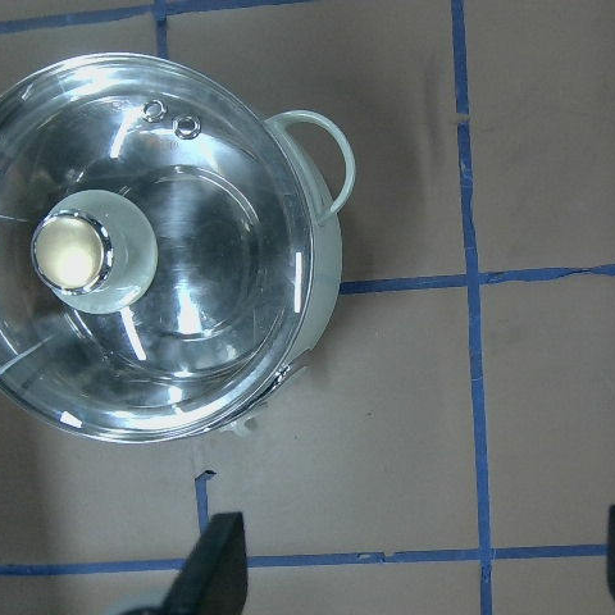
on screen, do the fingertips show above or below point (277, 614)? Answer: above
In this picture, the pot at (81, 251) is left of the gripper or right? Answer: left
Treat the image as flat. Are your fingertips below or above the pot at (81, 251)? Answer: below
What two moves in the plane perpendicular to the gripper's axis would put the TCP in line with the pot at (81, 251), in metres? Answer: 0.164 metres left, 0.070 metres up
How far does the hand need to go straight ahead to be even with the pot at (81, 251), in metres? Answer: around 0.152 metres
